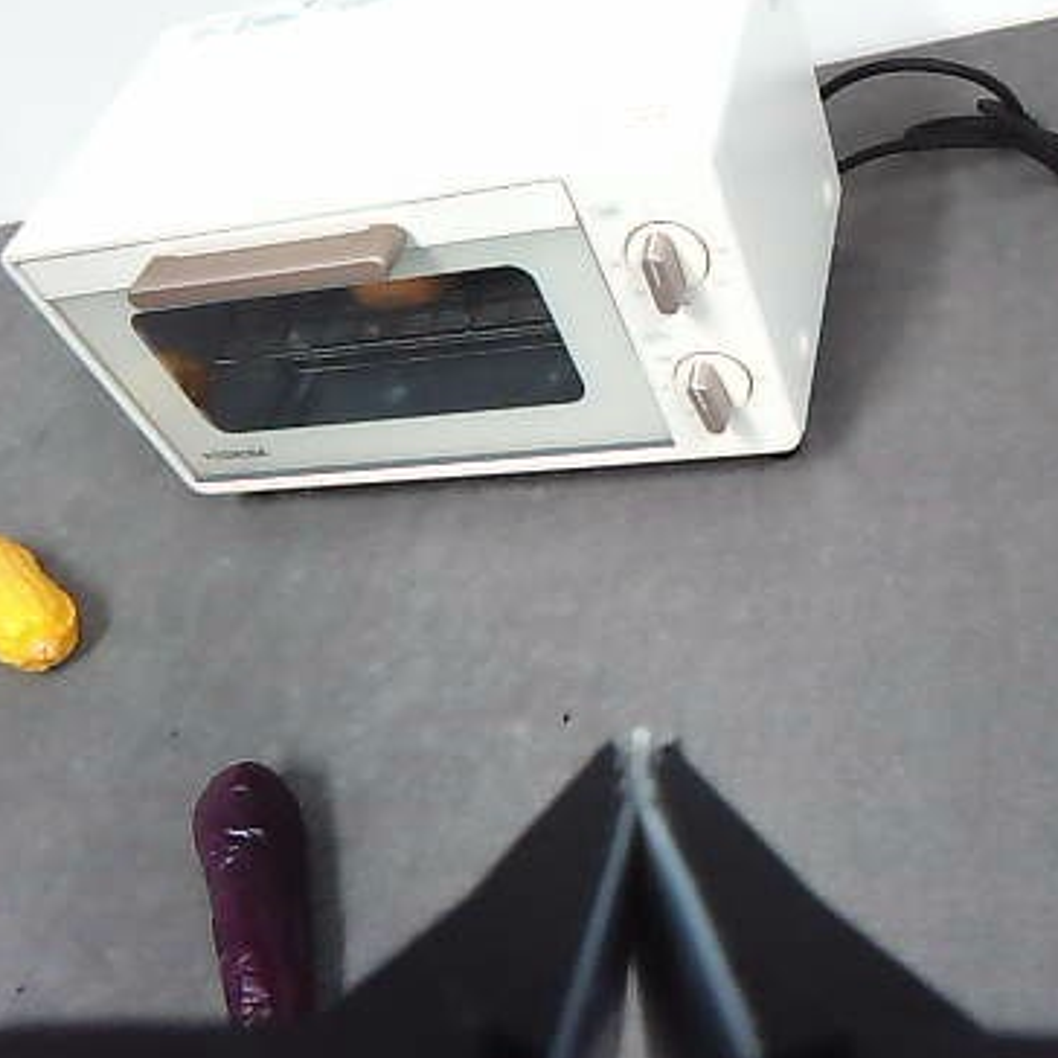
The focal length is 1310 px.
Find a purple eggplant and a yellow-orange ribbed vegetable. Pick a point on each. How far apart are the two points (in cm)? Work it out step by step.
Purple eggplant: at (248, 815), depth: about 57.5 cm
Yellow-orange ribbed vegetable: at (21, 611), depth: about 71.1 cm
Difference in the image plane: about 18.2 cm
Depth difference = 71.1 - 57.5 = 13.6 cm
Straight-line distance = sqrt(difference in the image plane^2 + depth difference^2) = sqrt(18.2^2 + 13.6^2) = 22.7 cm
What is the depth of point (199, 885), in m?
0.607
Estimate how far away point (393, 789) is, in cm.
61.1
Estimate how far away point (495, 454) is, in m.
0.675
